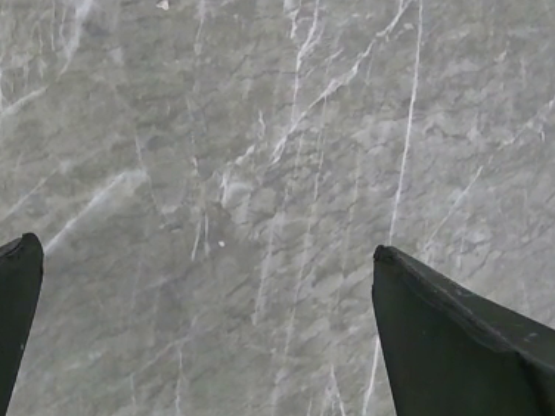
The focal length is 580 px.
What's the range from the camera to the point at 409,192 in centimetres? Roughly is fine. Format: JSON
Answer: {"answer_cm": 46}
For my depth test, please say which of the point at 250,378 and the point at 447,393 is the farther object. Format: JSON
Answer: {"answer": "point at 250,378"}
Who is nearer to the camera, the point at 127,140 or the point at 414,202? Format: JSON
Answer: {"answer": "point at 127,140"}
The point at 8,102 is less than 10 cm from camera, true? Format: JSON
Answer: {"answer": false}
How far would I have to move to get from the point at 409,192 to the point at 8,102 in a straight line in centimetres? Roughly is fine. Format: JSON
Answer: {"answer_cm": 30}
